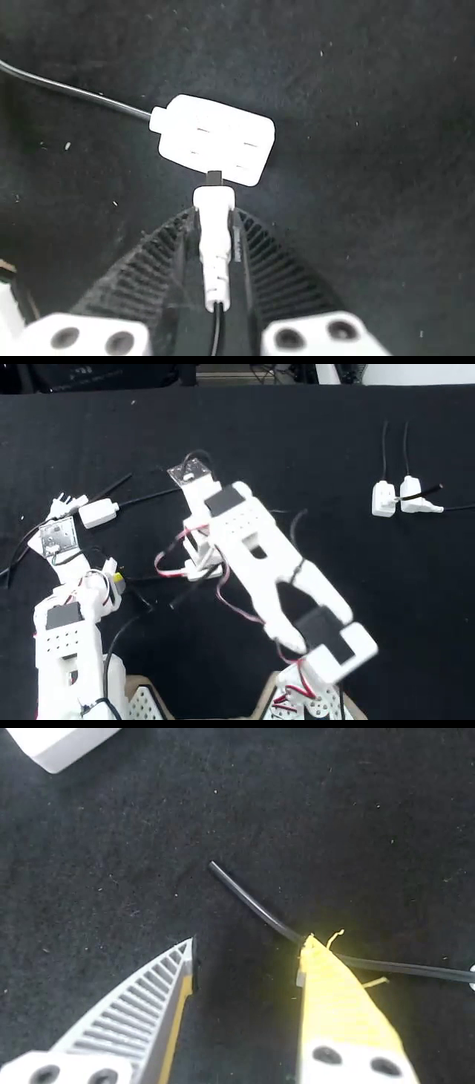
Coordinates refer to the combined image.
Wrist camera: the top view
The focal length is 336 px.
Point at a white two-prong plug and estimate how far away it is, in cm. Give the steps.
Location: (214, 202)
Edges: (214, 186), (214, 303)
Span in the image = 303 − 186 = 117 px
True span ≈ 4.4 cm
Distance = focal length × true span / span in the image = 336 × 4.4 / 117 = 12.6 cm
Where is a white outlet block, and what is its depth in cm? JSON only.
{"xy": [216, 145], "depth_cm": 15.1}
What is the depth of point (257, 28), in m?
0.149
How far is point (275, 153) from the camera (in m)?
0.171
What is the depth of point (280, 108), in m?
0.162
